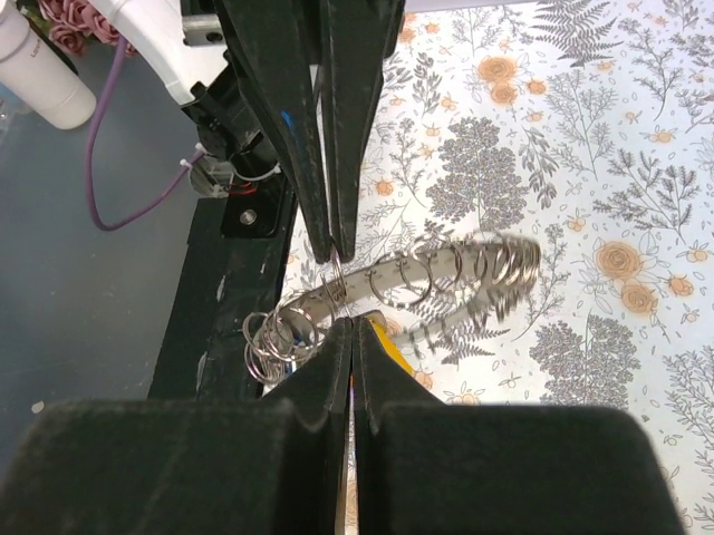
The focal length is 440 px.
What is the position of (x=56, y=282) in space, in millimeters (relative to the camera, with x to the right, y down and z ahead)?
(-374, 13, 539)

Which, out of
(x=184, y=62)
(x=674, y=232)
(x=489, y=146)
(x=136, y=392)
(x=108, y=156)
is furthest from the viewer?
(x=108, y=156)

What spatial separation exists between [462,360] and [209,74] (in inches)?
13.88

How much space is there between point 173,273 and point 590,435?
0.531 m

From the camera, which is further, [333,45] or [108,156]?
[108,156]

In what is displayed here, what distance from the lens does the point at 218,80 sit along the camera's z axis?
404 mm

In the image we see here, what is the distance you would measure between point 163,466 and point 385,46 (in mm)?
114

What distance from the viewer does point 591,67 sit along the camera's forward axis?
51.4 centimetres

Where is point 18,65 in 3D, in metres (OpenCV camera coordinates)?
(-0.428, -0.262, 0.548)

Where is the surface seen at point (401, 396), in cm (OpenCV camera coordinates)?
(0.8, 2.3, 8.2)

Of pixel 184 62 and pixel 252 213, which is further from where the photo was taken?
pixel 252 213

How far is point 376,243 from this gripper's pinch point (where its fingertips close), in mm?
329

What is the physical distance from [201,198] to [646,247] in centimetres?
49.5

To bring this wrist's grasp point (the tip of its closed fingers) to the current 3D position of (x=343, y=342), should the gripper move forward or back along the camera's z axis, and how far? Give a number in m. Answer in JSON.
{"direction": "back", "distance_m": 0.034}

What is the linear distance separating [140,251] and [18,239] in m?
0.197

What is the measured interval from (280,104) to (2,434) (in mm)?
551

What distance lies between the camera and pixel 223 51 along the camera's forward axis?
0.401m

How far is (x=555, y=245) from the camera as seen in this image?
1.425 ft

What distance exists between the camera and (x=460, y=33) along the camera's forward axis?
576 mm

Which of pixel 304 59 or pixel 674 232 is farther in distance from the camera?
pixel 674 232

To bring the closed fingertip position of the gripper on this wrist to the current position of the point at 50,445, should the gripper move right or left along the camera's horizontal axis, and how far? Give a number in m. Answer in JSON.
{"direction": "left", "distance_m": 0.021}

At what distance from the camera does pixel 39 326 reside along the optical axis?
517 mm

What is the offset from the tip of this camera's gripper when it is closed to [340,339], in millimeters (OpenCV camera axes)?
(-3, -1, -30)

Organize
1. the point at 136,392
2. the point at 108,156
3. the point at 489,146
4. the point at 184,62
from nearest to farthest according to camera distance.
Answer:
the point at 184,62 < the point at 136,392 < the point at 489,146 < the point at 108,156

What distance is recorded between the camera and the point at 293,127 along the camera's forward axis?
121 mm

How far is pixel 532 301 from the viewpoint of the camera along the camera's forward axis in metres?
0.417

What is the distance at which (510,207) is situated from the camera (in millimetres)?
461
